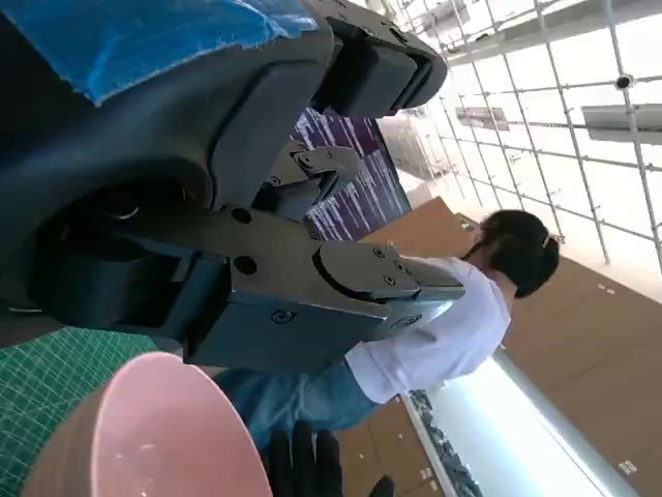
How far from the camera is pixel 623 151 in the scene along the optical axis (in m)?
2.612

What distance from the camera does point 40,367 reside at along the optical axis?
11.99 inches

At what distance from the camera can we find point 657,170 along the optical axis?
2.427m

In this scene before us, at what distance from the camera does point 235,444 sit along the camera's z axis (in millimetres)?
343

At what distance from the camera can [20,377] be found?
0.282 m

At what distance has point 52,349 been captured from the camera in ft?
1.054

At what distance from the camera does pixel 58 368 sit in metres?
0.320

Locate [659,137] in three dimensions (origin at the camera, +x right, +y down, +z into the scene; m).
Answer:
(1.901, -0.656, 2.317)

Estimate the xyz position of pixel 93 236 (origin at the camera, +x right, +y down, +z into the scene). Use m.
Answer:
(-0.034, -0.002, 0.058)

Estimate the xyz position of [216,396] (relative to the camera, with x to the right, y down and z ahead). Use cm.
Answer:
(-9.4, 12.0, 33.6)

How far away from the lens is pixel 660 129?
229.8 cm

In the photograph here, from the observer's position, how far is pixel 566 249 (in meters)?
3.326
